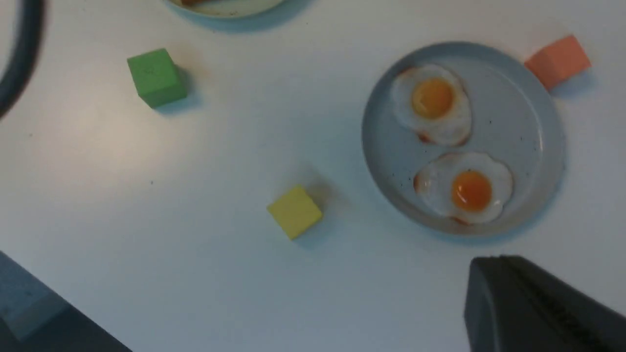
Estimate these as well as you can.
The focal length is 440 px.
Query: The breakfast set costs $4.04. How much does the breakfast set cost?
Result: The breakfast set costs $4.04.
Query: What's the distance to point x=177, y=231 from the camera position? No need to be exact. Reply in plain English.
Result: Its depth is about 0.42m.
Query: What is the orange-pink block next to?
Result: It is next to the rim of the grey plate that holds two fried eggs.
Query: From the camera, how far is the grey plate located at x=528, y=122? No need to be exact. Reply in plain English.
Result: Maybe 0.46m.
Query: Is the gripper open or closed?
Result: The gripper looks open, with a wide gap between the dark parts at the photo's edges.
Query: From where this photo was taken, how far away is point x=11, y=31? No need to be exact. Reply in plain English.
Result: It's roughly 0.43m from the lens.
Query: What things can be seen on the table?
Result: Plates, fried eggs and coloured blocks.
